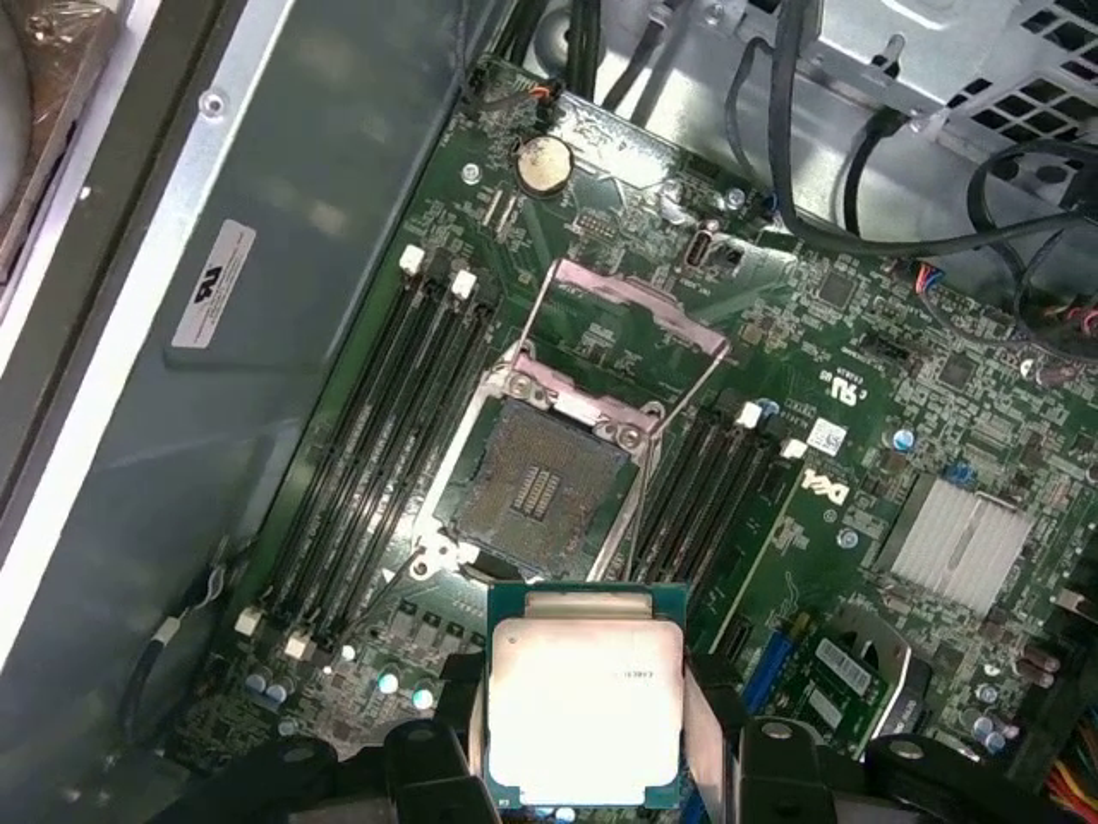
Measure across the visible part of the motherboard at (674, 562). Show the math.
Actual size ≈ 31.5 cm
Edge pixels: (320, 403), (1018, 717)
Size in the image = √((1018 − 320)² + (717 − 403)²) = 765 px
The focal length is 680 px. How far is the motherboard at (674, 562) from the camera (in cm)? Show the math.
Depth = focal length × actual size ÷ size in the image = 680 × 31.5 ÷ 765 = 28.0 cm
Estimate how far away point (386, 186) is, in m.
0.236
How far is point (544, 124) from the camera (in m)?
0.261
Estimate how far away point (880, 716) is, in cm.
20.6
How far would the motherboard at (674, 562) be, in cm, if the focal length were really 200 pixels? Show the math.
Depth = focal length × actual size ÷ size in the image = 200 × 31.5 ÷ 765 = 8.2 cm
